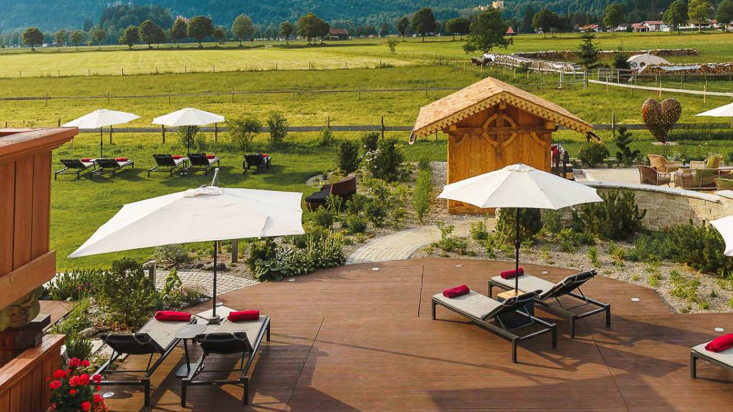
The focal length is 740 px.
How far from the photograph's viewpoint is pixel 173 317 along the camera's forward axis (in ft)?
30.5

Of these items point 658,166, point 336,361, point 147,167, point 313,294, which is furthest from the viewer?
point 147,167

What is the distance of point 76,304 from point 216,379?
14.1ft

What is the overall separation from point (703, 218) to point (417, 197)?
666 centimetres

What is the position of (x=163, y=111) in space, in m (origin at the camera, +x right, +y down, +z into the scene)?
(-14.12, -6.56, 53.22)

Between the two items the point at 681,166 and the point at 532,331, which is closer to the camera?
the point at 532,331

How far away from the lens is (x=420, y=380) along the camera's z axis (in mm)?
8409

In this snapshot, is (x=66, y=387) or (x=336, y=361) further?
(x=336, y=361)

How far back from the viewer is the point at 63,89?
2549 inches

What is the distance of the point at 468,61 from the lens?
3072 inches

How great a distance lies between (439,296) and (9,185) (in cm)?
627

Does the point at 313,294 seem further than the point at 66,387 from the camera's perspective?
Yes

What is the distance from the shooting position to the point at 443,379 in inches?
332

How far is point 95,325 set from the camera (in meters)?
10.9

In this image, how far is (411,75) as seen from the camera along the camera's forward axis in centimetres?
6682

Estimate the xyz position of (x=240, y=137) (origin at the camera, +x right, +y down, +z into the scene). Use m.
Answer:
(-5.32, -2.88, 32.15)

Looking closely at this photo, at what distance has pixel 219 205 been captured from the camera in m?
8.90

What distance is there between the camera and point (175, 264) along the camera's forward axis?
14.7 m

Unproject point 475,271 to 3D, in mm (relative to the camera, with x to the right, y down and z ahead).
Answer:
(1949, 1178, 12984)

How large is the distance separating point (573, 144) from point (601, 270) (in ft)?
63.4

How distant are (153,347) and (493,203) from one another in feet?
14.8

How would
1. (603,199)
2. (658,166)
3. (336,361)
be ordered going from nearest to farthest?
(336,361) → (603,199) → (658,166)

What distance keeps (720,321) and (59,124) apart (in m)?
41.3
